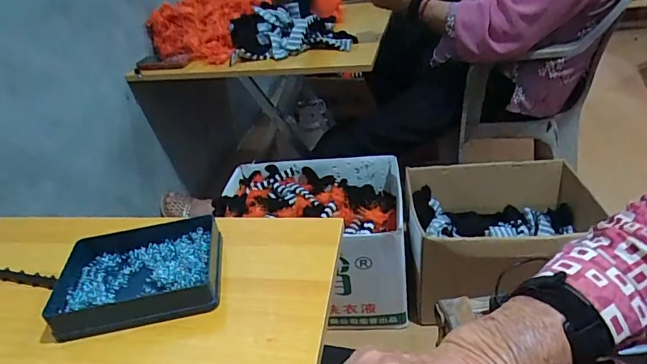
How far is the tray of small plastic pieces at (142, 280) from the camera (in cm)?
43.0
